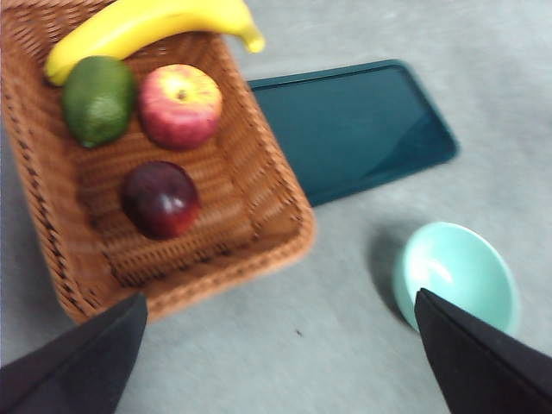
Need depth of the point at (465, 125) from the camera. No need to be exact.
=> Its depth is about 55 centimetres.
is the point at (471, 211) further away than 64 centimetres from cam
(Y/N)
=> N
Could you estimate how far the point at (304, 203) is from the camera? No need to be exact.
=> Around 34 centimetres.
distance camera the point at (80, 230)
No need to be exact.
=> Roughly 30 centimetres from the viewpoint.
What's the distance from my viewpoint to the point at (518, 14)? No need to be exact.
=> Around 73 centimetres.
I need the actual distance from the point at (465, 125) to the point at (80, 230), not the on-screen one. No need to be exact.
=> They're about 50 centimetres apart.
